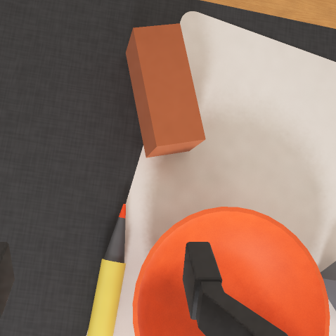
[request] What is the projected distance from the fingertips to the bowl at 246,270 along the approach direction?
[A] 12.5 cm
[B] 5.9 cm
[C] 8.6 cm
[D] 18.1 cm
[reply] C
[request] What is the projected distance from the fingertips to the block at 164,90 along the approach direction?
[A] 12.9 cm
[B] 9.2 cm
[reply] A
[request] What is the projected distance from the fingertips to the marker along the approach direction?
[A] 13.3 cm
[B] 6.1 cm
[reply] B
